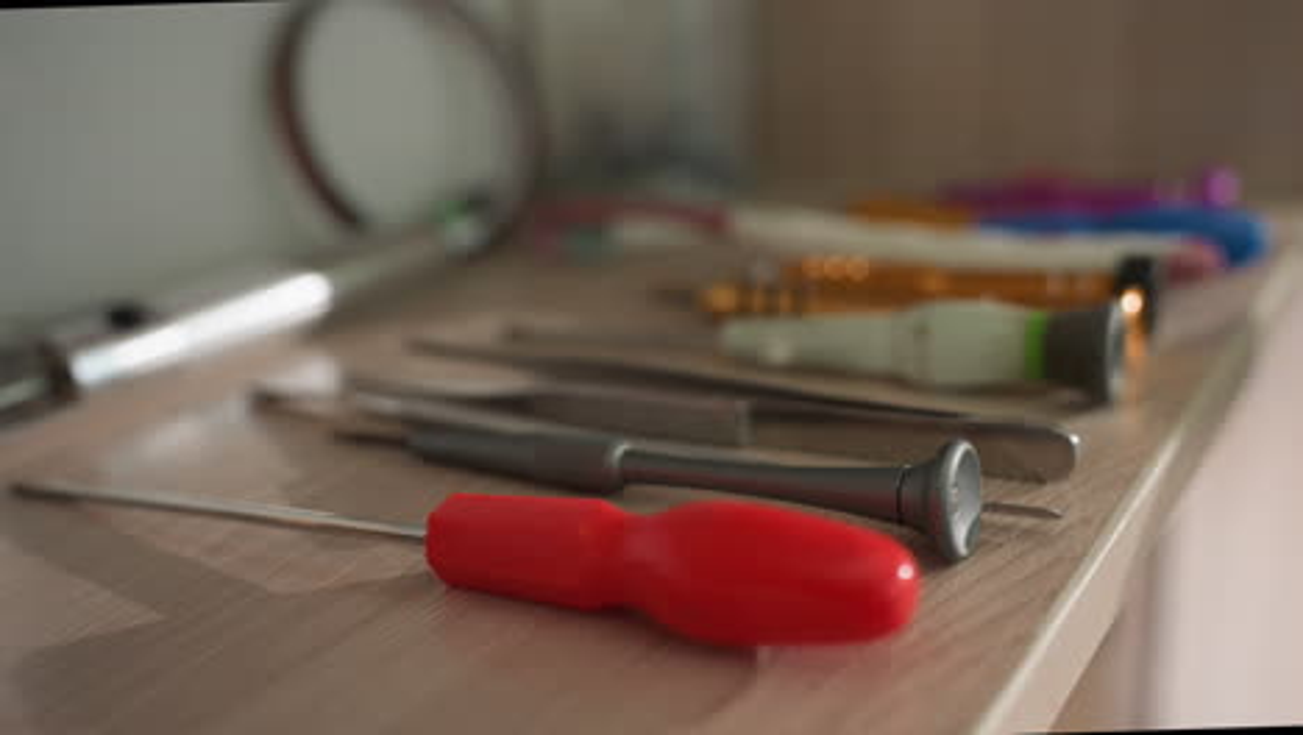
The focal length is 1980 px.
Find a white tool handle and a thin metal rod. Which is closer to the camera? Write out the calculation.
White tool handle: pixel (936, 240), depth ≈ 46.7 cm
Thin metal rod: pixel (215, 508), depth ≈ 33.3 cm
Comparison: 33.3 < 46.7
Closer: thin metal rod
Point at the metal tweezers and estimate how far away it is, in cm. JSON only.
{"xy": [744, 410], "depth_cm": 34.9}
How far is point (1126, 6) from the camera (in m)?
0.605
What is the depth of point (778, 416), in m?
0.354
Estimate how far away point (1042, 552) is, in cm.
29.9
